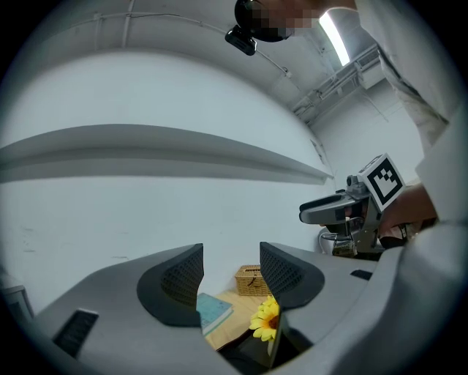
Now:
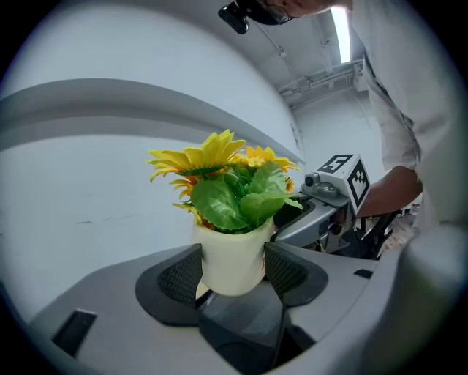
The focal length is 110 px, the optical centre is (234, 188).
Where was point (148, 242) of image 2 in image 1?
hidden
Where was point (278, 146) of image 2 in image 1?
[302, 166]
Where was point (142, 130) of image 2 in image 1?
[174, 171]
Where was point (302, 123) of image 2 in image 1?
[322, 136]
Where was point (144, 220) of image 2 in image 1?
hidden
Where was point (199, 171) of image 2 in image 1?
moved
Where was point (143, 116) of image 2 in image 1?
[173, 157]
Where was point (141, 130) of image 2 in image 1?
[173, 170]
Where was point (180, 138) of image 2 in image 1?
[210, 175]
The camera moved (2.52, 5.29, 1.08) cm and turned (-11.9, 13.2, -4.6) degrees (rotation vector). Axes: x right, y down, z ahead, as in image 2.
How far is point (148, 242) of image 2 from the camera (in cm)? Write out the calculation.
In image 1: hidden, so can't triangulate
Depth ≈ 35.0 cm
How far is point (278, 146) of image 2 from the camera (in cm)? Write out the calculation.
In image 1: (302, 166)
Lens distortion: too large to triangulate
Depth ≈ 116.1 cm
